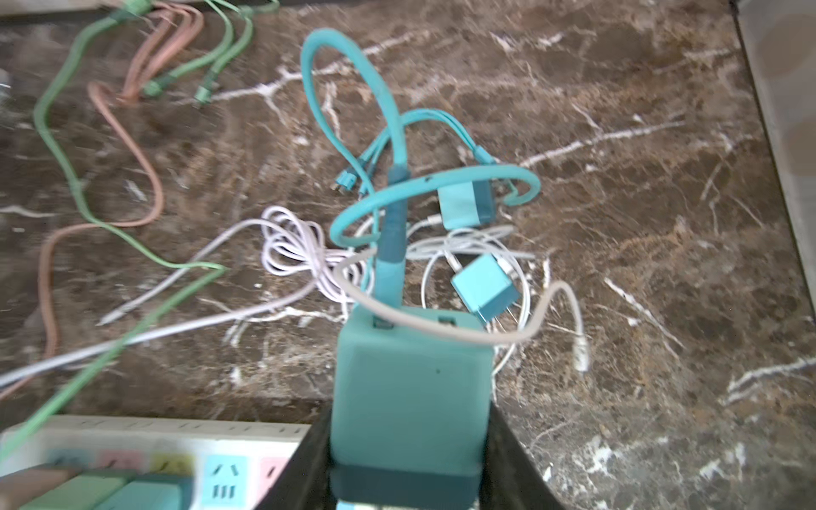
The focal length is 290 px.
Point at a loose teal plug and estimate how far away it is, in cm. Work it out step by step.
Pixel: (483, 287)
Edge pixels: (468, 265), (502, 312)
Size in pixels = sqrt((502 - 468)^2 + (312 - 265)^2) = 58 px
True size: about 4.6 cm
Depth = focal length * true size / size in pixels = 290 * 4.6 / 58 = 23.0 cm
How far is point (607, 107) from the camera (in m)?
0.290
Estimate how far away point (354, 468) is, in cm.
7.3
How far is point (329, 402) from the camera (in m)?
0.252
